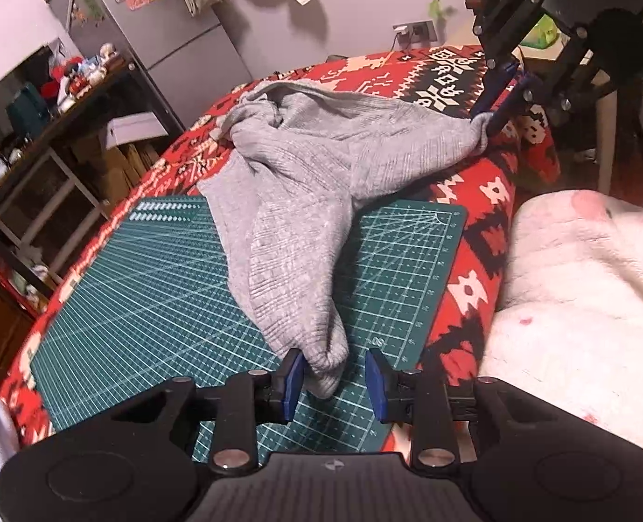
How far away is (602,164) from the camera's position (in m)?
0.522

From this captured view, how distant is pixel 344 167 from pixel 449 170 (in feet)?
0.262

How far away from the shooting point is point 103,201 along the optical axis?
1456 millimetres

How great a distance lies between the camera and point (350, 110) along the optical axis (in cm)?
32.8

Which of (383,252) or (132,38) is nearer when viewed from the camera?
(383,252)

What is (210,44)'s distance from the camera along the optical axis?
143.2 centimetres

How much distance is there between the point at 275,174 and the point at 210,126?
1.147 feet

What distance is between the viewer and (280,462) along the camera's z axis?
0.059m

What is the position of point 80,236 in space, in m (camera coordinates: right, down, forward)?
(-1.240, -0.137, 1.464)

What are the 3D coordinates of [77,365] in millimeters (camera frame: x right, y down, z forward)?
(-254, 104, 282)

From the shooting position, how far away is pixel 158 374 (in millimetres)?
225

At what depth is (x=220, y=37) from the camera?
1.456 metres

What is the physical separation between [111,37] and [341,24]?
1.060 meters

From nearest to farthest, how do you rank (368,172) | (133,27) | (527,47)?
(368,172), (527,47), (133,27)

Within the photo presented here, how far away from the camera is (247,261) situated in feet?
0.830

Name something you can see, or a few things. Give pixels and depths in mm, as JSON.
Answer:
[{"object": "grey fridge", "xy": [148, 30], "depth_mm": 1158}, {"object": "red patterned cloth", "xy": [470, 249], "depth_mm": 192}, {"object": "green cutting mat", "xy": [148, 287], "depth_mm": 305}, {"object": "grey ribbed knit garment", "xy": [316, 175], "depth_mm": 257}]

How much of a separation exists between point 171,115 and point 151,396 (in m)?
1.637

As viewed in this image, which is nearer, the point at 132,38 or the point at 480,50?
the point at 480,50
